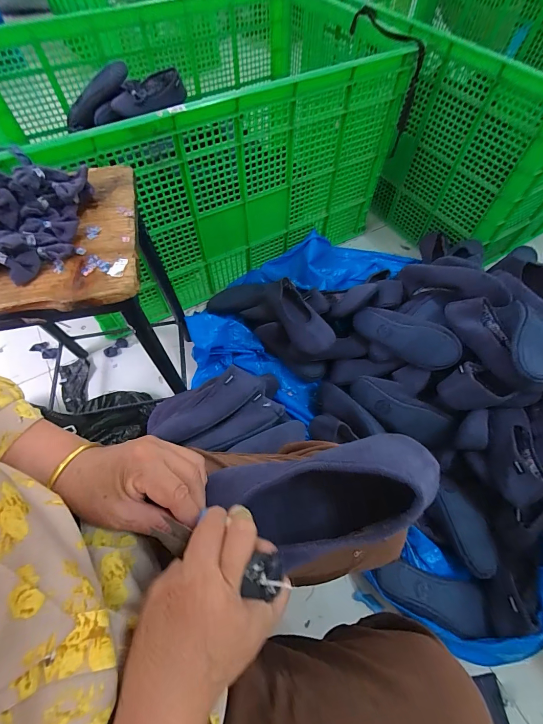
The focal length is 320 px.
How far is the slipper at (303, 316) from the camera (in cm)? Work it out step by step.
Edges: (273, 284), (330, 349)
Real span across the line of sight ≈ 22.3 cm
Span in the image = √((330 - 273)² + (349 - 284)²) = 86 px
Depth = focal length · real span / span in the image = 320 · 22.3 / 86 = 83.0 cm
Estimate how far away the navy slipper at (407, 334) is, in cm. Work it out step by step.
Edges: (352, 322), (461, 357)
Real span across the line of sight ≈ 28.6 cm
Span in the image = √((461 - 352)² + (357 - 322)²) = 114 px
Depth = focal length · real span / span in the image = 320 · 28.6 / 114 = 80.3 cm
